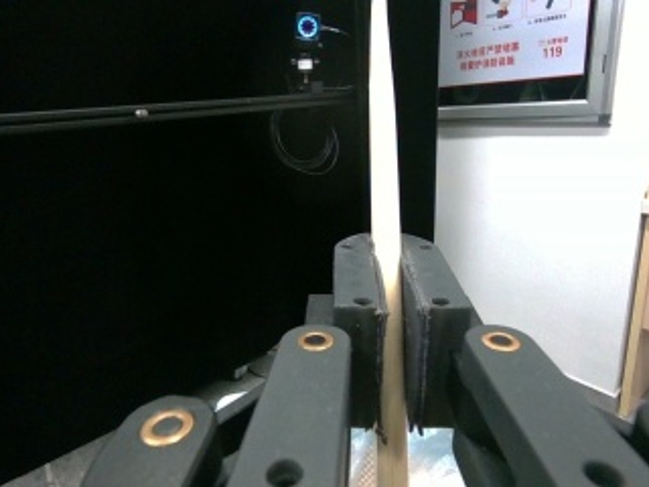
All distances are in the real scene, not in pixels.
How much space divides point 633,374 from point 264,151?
133.5 centimetres

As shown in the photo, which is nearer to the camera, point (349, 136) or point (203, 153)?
point (203, 153)

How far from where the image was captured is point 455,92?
4.813 feet

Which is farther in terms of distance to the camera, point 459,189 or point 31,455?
point 459,189

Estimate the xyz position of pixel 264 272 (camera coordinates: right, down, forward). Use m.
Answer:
(-0.191, 0.095, 1.436)

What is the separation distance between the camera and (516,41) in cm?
126.6

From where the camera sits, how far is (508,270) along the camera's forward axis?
1509 millimetres

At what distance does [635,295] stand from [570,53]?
707mm

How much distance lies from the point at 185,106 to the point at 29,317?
2.061ft

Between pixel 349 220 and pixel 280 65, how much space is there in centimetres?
56.9

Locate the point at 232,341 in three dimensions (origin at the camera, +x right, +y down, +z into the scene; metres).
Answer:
(-0.291, 0.312, 1.414)

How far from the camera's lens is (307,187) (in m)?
1.468

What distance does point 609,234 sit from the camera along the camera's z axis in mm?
1226

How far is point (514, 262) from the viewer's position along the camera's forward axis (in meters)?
1.483

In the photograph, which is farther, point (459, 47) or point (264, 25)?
point (459, 47)

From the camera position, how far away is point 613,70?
109.8cm

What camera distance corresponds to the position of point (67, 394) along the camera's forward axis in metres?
1.167
